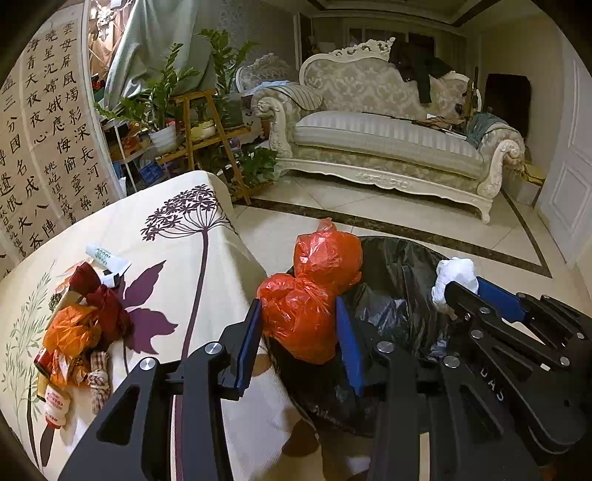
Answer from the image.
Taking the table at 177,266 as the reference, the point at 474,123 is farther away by 87.1 centimetres.
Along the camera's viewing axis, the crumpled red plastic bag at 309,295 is 11.3 centimetres out.
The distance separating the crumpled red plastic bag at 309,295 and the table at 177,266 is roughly 14.3 centimetres.
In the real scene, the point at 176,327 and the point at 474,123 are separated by 189.0 centimetres, point to point.
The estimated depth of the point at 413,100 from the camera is 137.0 centimetres.
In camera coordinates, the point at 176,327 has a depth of 14.6 centimetres.
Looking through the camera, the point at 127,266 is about 19.6 centimetres away.
